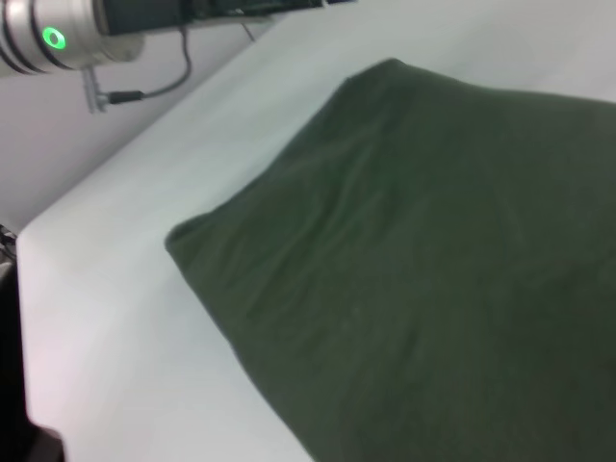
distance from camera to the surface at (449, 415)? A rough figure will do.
22 cm
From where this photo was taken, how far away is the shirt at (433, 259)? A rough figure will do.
28 cm
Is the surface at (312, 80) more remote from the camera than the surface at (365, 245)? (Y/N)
Y
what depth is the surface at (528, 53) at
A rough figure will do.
39 cm
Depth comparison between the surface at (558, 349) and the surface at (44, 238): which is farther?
the surface at (44, 238)
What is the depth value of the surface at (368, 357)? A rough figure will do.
26 cm
